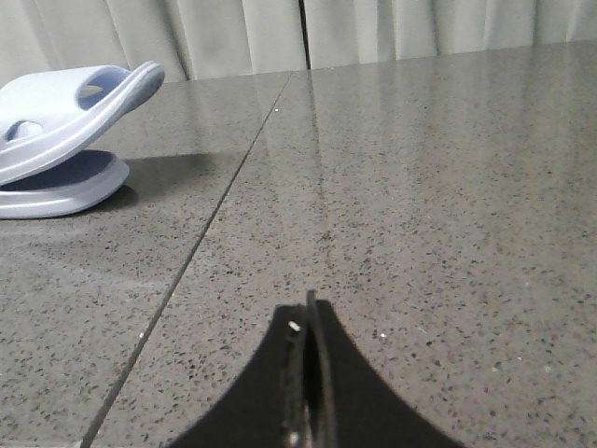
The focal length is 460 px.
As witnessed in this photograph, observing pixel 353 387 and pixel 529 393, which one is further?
pixel 529 393

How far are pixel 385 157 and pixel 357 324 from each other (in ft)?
0.65

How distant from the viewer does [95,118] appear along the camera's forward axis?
0.32m

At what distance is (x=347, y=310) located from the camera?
0.23 metres

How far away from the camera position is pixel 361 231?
29.0 cm

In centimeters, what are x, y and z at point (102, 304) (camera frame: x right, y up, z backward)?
(-10.8, -5.1, -25.8)

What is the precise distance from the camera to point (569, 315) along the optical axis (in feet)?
0.68

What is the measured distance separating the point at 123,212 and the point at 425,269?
0.23 metres

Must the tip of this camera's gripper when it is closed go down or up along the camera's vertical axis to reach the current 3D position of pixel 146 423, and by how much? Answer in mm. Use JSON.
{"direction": "down", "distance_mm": 53}

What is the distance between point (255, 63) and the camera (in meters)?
0.72

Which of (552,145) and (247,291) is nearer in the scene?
(247,291)

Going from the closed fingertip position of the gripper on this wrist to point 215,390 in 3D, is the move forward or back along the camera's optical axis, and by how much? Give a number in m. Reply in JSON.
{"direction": "forward", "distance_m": 0.080}

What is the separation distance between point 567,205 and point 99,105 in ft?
1.03

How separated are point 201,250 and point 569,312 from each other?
0.20 metres

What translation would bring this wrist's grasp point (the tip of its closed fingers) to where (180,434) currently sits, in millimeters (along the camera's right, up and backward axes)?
(-48, -54, -65)

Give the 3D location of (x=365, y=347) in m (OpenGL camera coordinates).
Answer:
(0.031, -0.060, -0.207)

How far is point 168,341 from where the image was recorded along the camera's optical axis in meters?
0.23

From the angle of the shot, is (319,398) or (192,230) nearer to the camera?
(319,398)

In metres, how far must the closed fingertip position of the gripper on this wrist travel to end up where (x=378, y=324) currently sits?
0.11

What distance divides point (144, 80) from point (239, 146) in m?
0.13

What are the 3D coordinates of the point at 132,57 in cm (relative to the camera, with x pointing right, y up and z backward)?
(-25.7, 24.5, -72.9)

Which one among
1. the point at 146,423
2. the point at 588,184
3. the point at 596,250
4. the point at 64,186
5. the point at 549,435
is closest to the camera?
the point at 549,435

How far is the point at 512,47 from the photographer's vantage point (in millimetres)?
658

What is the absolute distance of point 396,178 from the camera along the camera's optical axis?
0.35 m

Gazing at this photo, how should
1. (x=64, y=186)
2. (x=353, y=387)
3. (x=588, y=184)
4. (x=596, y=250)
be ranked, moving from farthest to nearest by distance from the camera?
(x=64, y=186) > (x=588, y=184) > (x=596, y=250) > (x=353, y=387)

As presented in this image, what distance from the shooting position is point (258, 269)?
269 mm

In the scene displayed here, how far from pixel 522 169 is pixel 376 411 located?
31.1cm
